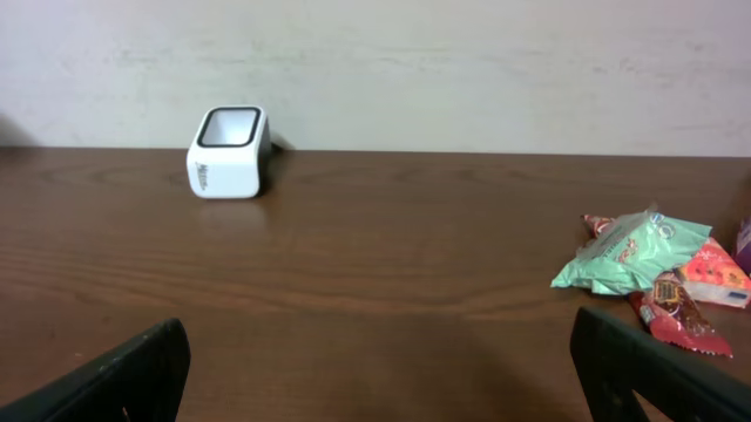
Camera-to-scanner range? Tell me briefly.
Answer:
It's about 458mm away.
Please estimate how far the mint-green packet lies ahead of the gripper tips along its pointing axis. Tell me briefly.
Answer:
Still 207mm.
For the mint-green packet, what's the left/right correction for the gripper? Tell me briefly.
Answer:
Estimate: 216mm to the right.
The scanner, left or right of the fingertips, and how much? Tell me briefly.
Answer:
Something like 175mm to the left.
